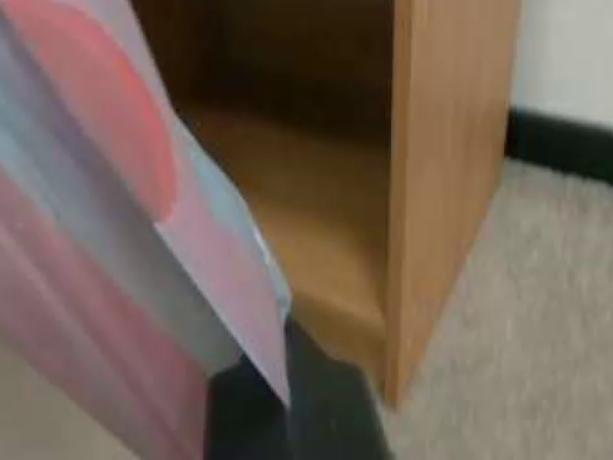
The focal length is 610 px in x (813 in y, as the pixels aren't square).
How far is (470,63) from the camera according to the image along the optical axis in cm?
56.6

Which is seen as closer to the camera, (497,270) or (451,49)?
(451,49)

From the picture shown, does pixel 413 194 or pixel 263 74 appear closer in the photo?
pixel 413 194

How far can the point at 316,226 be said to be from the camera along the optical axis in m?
0.63

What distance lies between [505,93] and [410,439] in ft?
1.10

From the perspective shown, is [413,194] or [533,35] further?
[533,35]

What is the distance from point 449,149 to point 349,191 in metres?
0.13

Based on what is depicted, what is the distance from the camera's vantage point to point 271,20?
850 millimetres

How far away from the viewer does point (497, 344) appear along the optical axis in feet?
2.07

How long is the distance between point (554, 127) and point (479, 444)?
1.203 ft

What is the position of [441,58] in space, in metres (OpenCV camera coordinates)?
(0.101, -0.097, 0.489)

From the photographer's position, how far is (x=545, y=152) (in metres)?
0.81

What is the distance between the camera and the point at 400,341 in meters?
0.54

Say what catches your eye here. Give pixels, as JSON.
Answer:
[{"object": "bag", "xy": [45, 202]}]

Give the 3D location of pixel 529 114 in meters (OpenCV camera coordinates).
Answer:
(0.270, -0.104, 0.796)

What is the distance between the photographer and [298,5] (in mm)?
812

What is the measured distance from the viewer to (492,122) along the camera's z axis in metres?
0.69

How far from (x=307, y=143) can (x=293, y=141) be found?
1.7 centimetres
